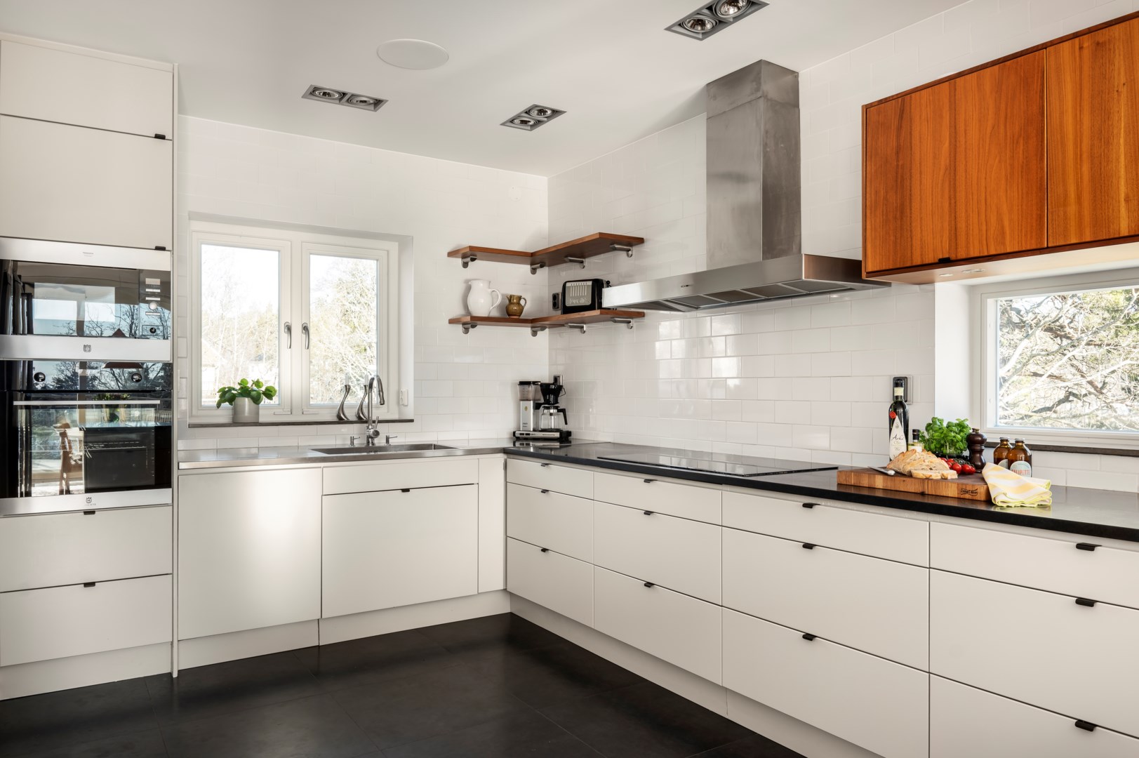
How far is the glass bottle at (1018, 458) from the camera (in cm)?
234.1
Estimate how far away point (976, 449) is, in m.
2.372
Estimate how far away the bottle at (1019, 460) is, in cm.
234.1
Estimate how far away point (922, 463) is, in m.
2.399
